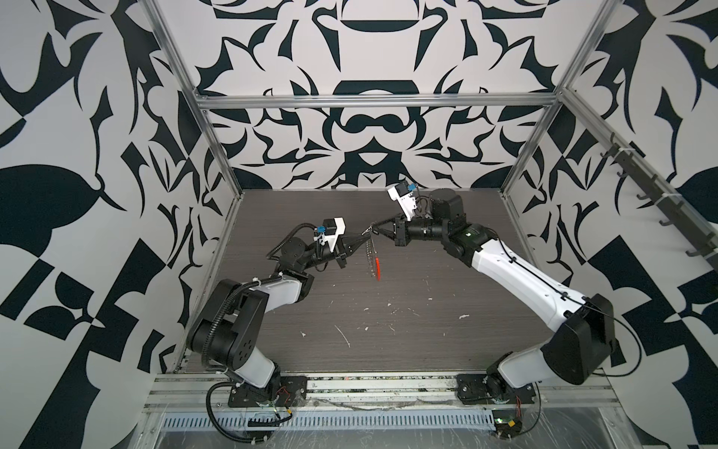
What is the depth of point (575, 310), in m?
0.44
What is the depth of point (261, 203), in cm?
124.1
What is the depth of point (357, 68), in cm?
89.9
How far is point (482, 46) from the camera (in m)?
0.85
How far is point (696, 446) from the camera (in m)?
0.57
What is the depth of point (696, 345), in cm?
57.1
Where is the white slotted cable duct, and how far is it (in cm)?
(417, 422), 71.4 cm
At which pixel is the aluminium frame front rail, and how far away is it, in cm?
(342, 392), 76.5 cm
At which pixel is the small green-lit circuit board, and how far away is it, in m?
(507, 422), 0.719 m
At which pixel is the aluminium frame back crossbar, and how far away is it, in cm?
(546, 101), 96.5 cm
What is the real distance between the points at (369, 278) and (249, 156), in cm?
69.0
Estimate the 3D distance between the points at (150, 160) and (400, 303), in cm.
83.6
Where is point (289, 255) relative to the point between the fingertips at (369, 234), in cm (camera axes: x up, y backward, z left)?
-4.2, 9.9, 18.7
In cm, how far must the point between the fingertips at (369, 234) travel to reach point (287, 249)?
21.7
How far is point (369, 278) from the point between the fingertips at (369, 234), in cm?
27.7
